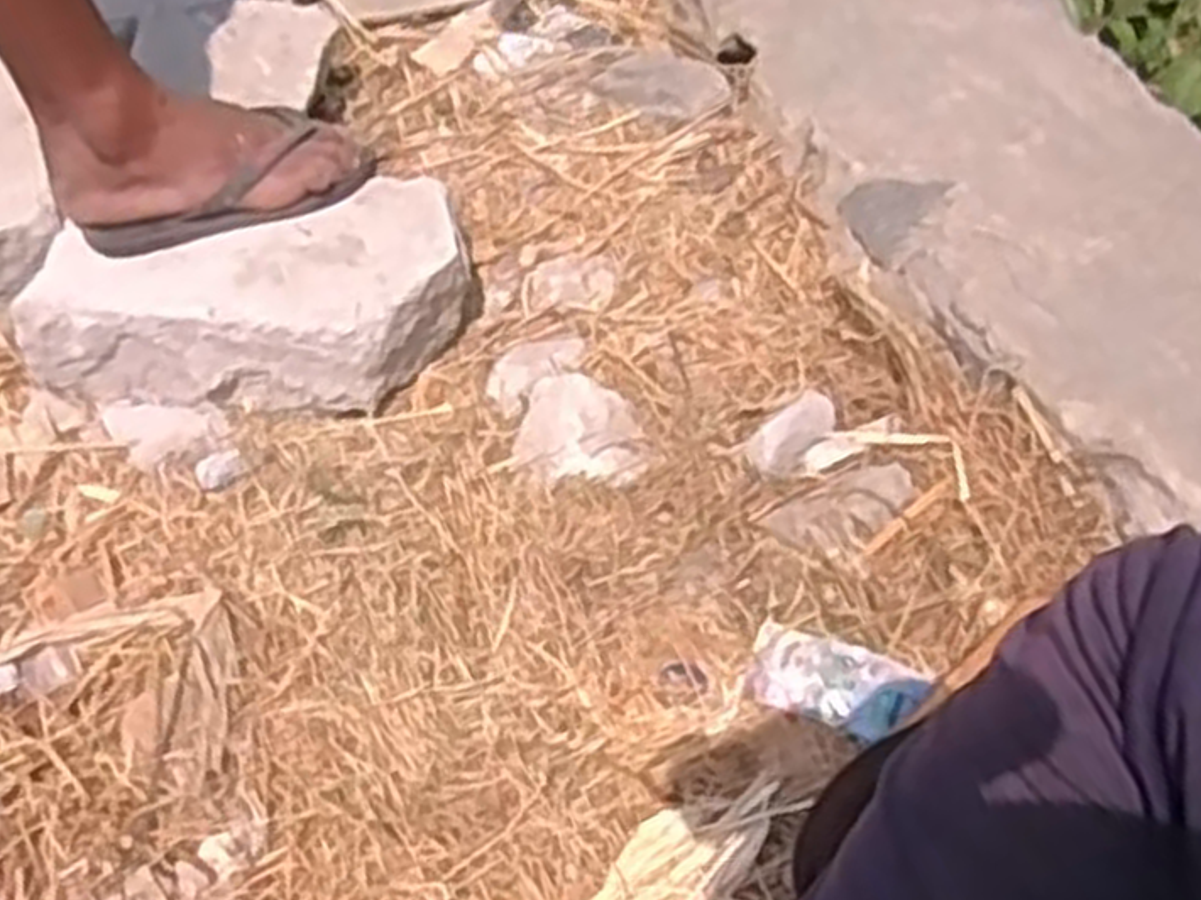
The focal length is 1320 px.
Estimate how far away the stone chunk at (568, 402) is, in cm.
100.3
